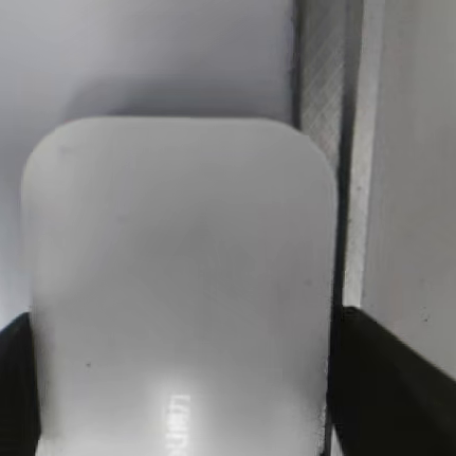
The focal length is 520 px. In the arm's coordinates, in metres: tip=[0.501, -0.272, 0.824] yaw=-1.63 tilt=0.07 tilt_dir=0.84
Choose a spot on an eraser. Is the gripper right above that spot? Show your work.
Eraser: at (180, 265)
Going straight down, the gripper lands at: (187, 343)
Offset right in the image ≈ -0.001 m
Offset up in the image ≈ 0.026 m
Image right, in the arm's axes = (cos(yaw), sin(yaw)) = (cos(-1.63), sin(-1.63)) = (-0.059, -0.998)
Image up, in the arm's axes = (-sin(yaw), cos(yaw)) = (0.998, -0.059)
Move = offset right × image right + offset up × image up = -0.001 × (-0.059, -0.998) + 0.026 × (0.998, -0.059) = (0.026, -0.001) m
New position = tip + move = (0.501, -0.272) + (0.026, -0.001) = (0.527, -0.273) m
Distance to move = √(0.026² + (-0.001)²) = 0.026 m
Lined up (within 0.02 m)? 0.026 ≥ 0.02, so no
